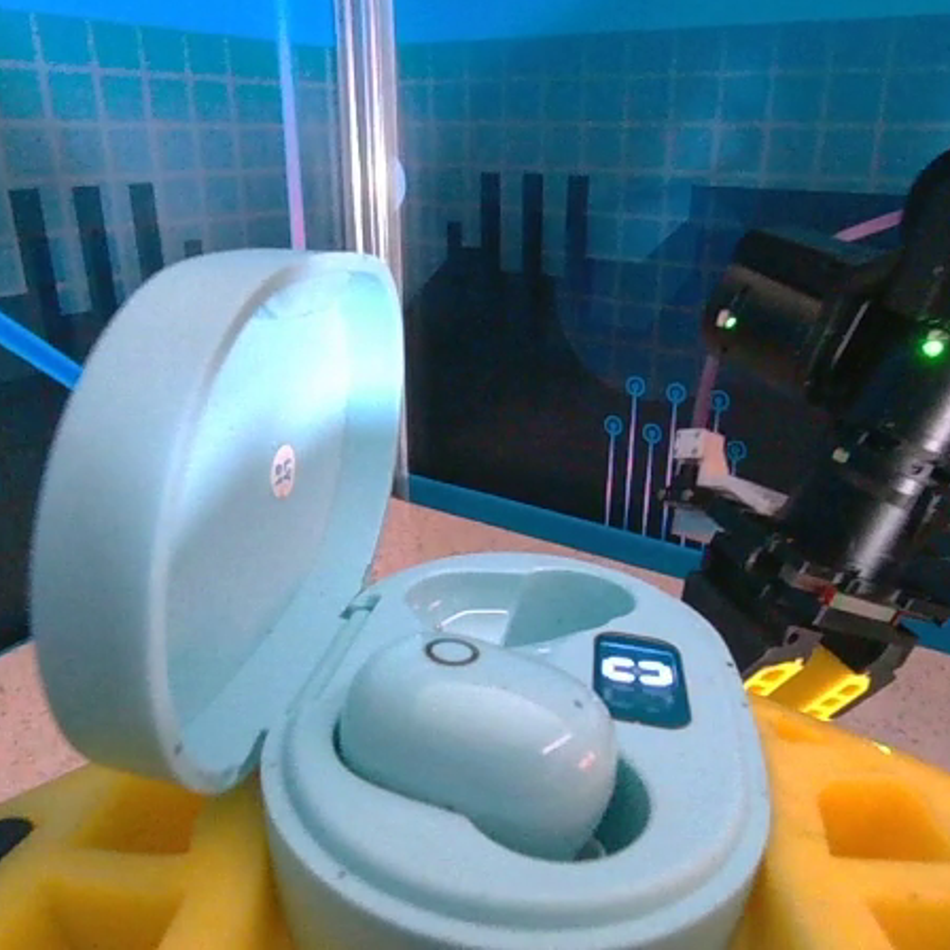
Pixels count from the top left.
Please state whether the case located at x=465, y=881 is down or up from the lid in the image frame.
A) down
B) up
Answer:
A) down
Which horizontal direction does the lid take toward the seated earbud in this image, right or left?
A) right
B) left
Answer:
A) right
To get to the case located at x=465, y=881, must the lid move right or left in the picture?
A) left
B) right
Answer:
B) right
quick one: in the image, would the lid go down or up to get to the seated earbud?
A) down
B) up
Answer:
A) down
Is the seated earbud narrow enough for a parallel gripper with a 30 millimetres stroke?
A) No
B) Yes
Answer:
B) Yes
